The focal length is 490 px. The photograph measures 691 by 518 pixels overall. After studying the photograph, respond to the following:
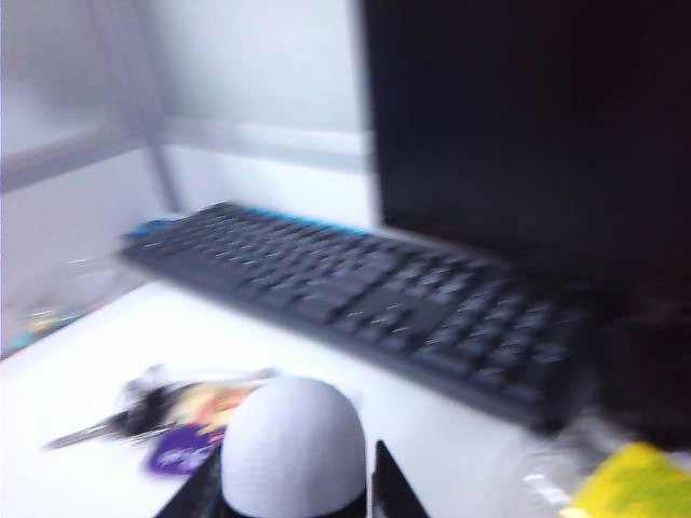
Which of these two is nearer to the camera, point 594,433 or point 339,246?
point 594,433

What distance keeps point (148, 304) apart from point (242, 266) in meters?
0.098

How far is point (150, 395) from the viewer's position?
0.311 m

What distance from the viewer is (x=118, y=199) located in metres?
0.655

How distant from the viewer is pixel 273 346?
376mm

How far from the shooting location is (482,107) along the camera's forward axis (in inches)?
9.85

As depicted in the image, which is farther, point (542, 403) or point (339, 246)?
point (339, 246)

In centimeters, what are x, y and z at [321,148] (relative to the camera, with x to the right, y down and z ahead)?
(-3.0, -10.7, 48.3)

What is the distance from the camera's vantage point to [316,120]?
0.484 m

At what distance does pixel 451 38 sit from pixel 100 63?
53.1cm

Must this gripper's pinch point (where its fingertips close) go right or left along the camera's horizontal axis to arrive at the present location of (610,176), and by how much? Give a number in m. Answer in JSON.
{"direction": "right", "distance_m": 0.126}

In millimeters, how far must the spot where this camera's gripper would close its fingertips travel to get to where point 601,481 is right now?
139

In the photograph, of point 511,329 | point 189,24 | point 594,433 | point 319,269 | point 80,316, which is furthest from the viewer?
point 189,24

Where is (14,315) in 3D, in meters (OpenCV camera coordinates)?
(-0.352, 0.061, 0.515)

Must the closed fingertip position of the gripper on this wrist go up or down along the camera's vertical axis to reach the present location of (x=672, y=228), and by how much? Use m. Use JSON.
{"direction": "up", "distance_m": 0.050}

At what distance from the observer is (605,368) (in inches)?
10.61

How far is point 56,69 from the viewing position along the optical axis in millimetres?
584

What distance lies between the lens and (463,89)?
25.2 centimetres

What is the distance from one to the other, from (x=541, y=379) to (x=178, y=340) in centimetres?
27.8

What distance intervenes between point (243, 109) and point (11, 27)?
10.71 inches

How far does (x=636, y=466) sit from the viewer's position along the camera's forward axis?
0.183 m

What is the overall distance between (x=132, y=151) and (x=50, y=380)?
14.43 inches

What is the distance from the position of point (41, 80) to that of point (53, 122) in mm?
48

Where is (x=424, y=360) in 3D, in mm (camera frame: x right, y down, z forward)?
(45, 63, 300)

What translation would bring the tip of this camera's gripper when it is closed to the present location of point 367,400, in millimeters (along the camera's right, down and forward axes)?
(19, 54, 217)

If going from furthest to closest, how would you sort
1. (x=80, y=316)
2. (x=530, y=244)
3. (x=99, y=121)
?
(x=99, y=121), (x=80, y=316), (x=530, y=244)

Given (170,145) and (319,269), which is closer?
(319,269)
